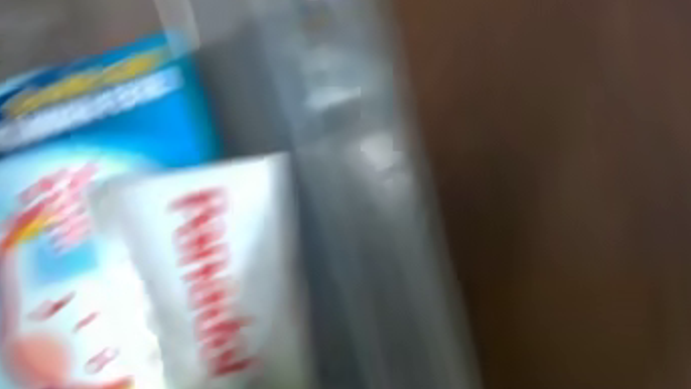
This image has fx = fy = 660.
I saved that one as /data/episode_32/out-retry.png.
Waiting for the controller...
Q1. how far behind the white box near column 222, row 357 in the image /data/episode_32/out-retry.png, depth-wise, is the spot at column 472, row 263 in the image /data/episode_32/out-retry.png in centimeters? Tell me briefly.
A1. Around 10.4 centimeters, I think.

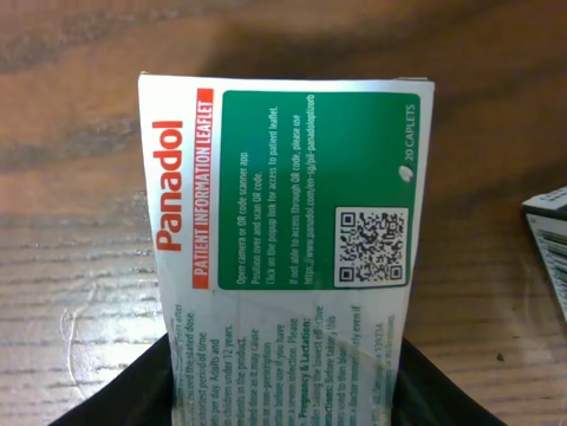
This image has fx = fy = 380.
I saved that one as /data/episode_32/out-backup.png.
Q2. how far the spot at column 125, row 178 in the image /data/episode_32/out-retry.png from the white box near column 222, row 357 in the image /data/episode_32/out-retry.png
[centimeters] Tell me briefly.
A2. Somewhere around 5.4 centimeters.

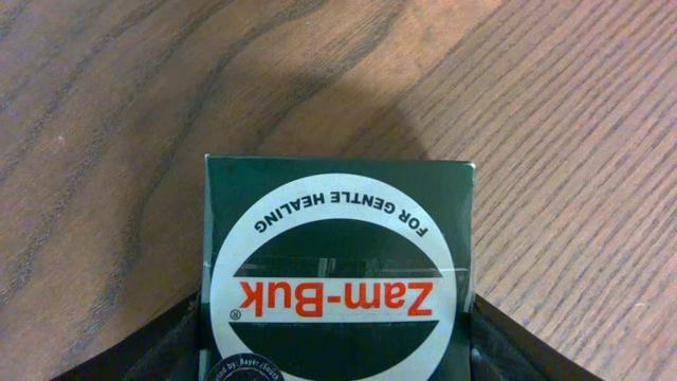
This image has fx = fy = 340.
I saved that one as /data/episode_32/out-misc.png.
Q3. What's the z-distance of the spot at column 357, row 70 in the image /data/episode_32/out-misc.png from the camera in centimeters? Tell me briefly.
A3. Somewhere near 10.6 centimeters.

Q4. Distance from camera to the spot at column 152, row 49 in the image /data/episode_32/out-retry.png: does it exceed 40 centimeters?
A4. No

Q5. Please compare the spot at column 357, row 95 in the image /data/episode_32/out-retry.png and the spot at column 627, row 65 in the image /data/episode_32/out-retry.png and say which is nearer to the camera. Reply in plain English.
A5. Should be the spot at column 357, row 95 in the image /data/episode_32/out-retry.png.

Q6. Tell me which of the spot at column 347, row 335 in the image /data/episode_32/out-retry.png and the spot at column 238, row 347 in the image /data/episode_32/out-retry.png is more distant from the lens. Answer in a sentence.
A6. The spot at column 347, row 335 in the image /data/episode_32/out-retry.png is the farther one.

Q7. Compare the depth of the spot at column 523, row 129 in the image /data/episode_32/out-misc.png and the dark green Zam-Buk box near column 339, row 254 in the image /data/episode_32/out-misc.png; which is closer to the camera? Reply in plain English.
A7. Closer: the dark green Zam-Buk box near column 339, row 254 in the image /data/episode_32/out-misc.png

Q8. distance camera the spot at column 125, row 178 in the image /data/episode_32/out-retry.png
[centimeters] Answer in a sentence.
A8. It's 16.3 centimeters away.

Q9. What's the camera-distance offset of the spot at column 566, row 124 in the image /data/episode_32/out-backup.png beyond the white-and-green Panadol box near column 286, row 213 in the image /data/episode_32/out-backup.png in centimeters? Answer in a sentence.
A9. My estimate is 3.0 centimeters.

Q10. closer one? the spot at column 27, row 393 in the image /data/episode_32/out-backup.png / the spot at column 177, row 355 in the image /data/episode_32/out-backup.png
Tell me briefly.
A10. The spot at column 177, row 355 in the image /data/episode_32/out-backup.png.

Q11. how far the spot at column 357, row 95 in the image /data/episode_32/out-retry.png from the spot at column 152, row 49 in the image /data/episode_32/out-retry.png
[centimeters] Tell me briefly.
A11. Somewhere around 9.3 centimeters.

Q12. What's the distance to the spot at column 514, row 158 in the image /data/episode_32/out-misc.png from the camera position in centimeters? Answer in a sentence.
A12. It's roughly 10.9 centimeters from the lens.

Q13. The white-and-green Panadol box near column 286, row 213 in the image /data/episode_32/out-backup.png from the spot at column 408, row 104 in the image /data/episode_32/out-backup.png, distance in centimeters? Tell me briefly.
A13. 2.6 centimeters or so.

